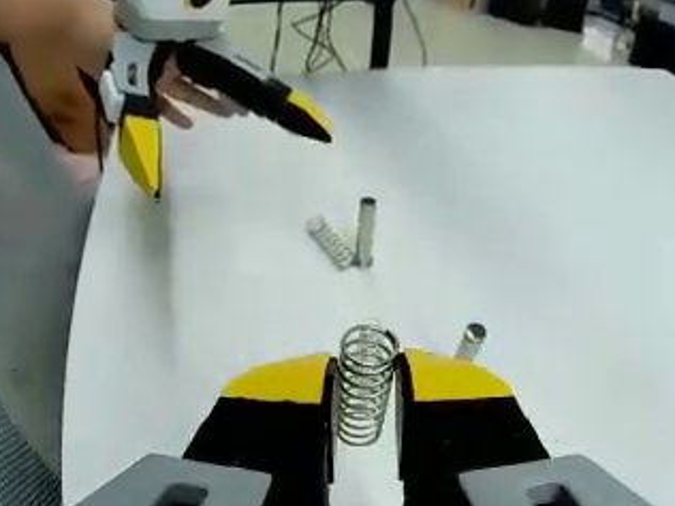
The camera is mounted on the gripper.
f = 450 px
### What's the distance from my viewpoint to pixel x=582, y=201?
Looks like 0.419 m.

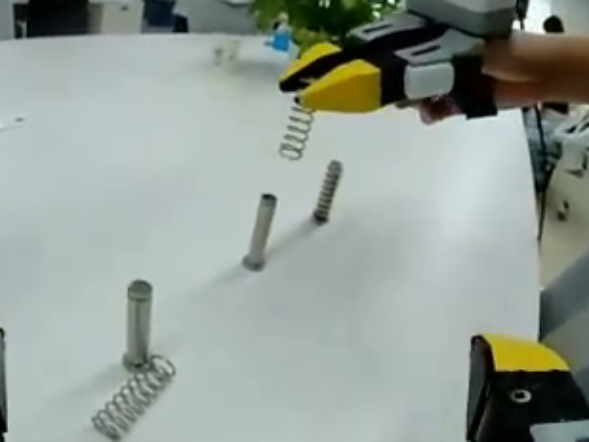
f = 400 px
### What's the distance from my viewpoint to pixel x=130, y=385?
Looks like 0.181 m.

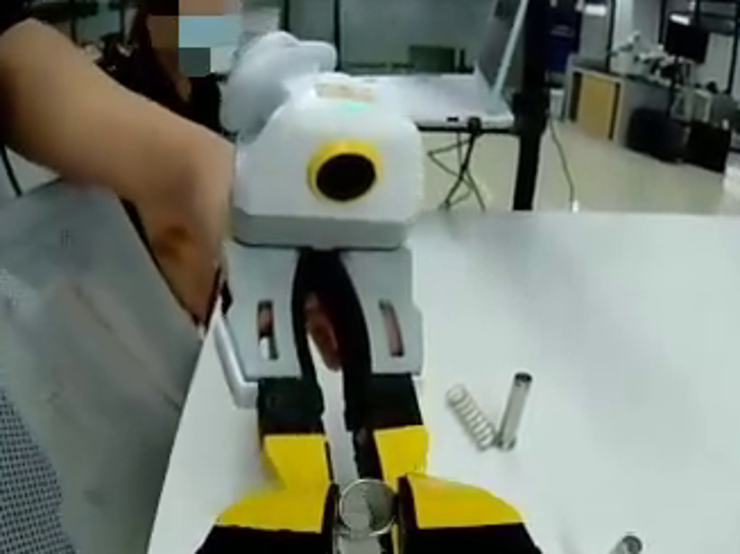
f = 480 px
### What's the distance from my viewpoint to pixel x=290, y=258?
Looks like 0.197 m.

